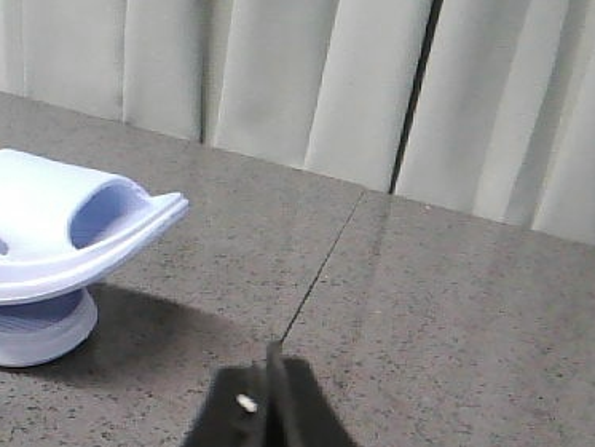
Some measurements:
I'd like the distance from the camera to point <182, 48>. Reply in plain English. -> Relative to the camera, point <182, 48> sits at a depth of 29.7 in.
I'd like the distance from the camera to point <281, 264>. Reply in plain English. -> Relative to the camera, point <281, 264> sits at a depth of 23.4 in.
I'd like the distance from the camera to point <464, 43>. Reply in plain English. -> Relative to the camera, point <464, 43> sits at a depth of 27.1 in.
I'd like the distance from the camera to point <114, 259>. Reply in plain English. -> Relative to the camera, point <114, 259> sits at a depth of 15.3 in.
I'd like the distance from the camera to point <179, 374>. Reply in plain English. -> Relative to the camera, point <179, 374> sits at a depth of 17.6 in.
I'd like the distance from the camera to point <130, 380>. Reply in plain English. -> Relative to the camera, point <130, 380> sits at a depth of 17.1 in.
